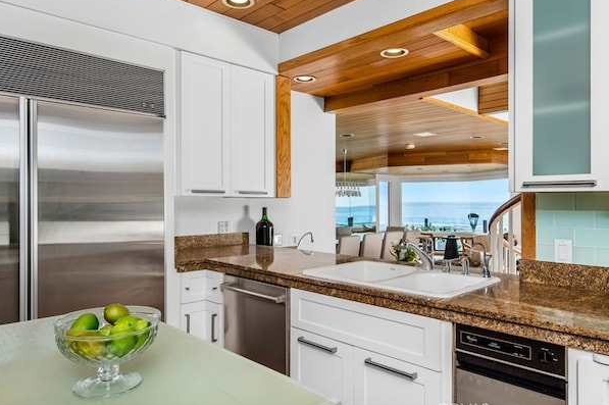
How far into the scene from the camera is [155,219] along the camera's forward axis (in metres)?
2.46

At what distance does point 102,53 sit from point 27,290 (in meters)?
1.23

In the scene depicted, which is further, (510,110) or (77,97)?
(77,97)

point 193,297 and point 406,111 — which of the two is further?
point 406,111

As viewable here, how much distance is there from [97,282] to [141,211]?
16.4 inches

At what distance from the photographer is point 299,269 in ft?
7.63

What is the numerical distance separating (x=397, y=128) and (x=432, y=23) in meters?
3.31

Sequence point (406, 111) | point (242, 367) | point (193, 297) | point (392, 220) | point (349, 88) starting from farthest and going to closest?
point (392, 220) → point (406, 111) → point (349, 88) → point (193, 297) → point (242, 367)

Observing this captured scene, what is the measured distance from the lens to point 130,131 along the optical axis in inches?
93.0

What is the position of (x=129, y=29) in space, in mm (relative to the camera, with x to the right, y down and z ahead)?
(-955, -944, 2423)

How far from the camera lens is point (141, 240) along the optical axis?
240 cm

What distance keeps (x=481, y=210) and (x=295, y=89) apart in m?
8.63

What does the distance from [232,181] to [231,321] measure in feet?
2.95

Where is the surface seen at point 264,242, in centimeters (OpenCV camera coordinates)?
(-30, 30, 337)

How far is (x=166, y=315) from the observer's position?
99.7 inches

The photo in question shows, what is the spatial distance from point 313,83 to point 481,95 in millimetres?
1852

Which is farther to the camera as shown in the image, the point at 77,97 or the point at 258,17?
the point at 258,17

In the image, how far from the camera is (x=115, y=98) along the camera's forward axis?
2341mm

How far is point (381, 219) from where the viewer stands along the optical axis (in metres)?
11.4

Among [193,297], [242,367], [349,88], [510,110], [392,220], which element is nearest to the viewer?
[242,367]

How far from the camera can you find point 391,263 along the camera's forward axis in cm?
249

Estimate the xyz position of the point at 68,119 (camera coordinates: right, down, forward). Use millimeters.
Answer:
(-1137, -399, 2150)

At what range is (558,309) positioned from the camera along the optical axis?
4.98 feet
